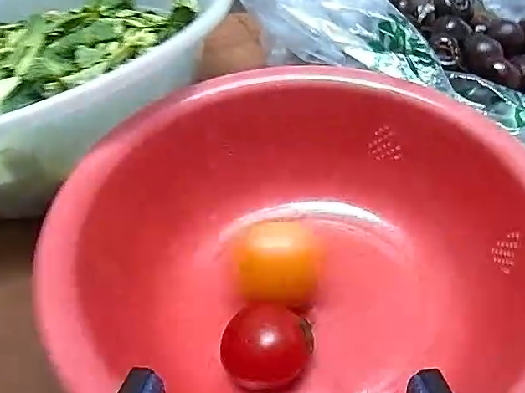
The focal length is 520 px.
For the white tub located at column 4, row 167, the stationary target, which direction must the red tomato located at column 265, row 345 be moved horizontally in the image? left
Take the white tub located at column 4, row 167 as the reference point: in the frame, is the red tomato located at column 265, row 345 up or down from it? down
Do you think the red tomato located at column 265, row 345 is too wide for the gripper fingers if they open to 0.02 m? Yes.
